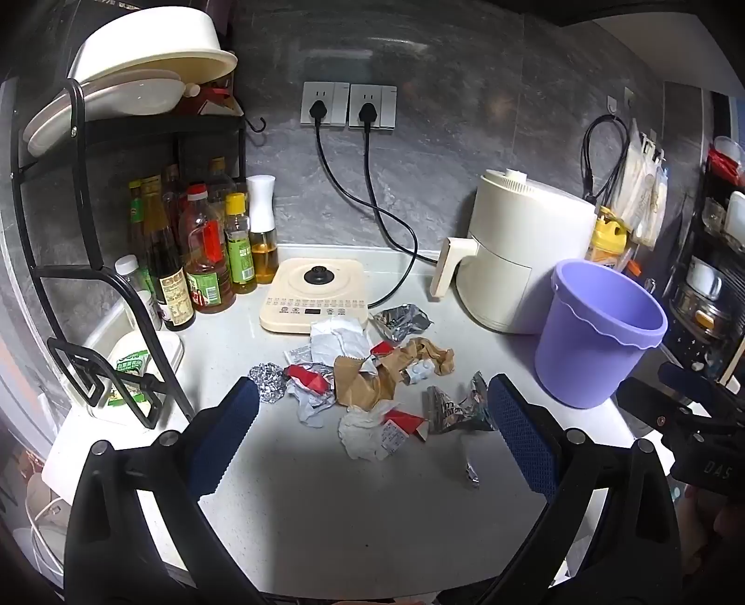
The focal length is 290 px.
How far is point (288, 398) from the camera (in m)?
0.33
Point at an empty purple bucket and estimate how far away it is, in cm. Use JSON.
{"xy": [601, 335], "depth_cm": 24.8}
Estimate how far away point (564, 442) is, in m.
0.06
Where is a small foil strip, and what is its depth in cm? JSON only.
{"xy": [470, 473], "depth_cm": 24.8}
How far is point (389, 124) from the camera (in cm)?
45.7
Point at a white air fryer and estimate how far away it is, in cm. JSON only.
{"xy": [517, 261], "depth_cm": 39.2}
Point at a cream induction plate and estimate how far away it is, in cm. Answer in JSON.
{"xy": [311, 293], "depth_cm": 47.8}
